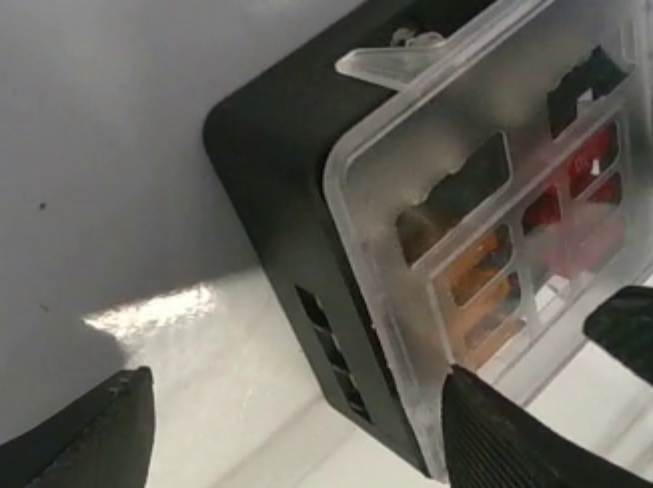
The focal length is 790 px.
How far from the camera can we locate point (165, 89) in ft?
0.444

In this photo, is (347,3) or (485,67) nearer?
(485,67)

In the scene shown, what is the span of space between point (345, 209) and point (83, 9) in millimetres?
51

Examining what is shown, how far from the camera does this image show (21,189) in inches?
4.90

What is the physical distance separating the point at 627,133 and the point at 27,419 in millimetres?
129

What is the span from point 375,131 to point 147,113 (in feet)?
0.134

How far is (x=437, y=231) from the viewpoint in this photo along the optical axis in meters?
0.136

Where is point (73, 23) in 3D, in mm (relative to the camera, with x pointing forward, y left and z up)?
(122, 39, 34)

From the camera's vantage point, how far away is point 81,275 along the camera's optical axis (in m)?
0.136

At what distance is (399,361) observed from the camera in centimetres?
14.0

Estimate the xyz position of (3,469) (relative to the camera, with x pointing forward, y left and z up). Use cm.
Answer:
(9.2, 3.8, -2.7)

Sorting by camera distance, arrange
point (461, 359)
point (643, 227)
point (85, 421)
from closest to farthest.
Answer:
point (85, 421), point (461, 359), point (643, 227)

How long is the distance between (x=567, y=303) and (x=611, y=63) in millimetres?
49

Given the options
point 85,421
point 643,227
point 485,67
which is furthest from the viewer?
point 643,227

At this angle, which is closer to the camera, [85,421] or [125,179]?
[85,421]

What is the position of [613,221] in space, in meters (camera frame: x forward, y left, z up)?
(0.169, -0.061, 0.005)

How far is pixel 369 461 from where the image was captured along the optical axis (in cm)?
20.6

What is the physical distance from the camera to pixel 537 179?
0.148m

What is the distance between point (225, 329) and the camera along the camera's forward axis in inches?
6.33

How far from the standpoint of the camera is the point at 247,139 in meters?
0.132

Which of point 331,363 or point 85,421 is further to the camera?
point 331,363

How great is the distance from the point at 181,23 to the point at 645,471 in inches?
11.59

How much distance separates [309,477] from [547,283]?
76 millimetres
